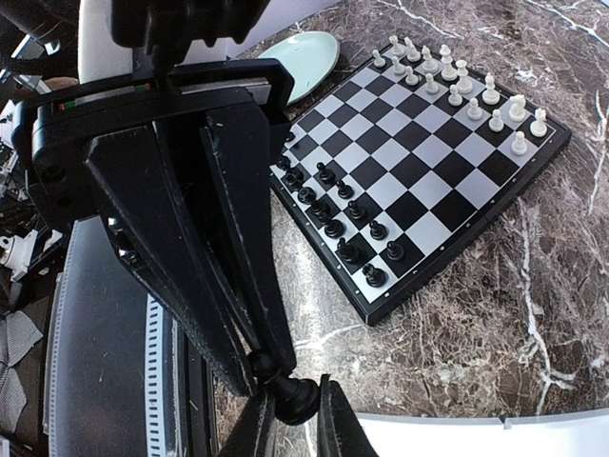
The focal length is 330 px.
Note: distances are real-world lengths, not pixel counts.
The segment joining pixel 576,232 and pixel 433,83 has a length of 225 millimeters.
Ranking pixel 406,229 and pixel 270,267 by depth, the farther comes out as pixel 406,229.
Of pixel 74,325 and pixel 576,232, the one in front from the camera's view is pixel 576,232.
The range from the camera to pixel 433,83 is 329 millimeters.
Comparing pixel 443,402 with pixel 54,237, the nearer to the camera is pixel 443,402.
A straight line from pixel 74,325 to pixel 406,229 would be 624 millimeters long.
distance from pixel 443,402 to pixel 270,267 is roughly 229 millimeters
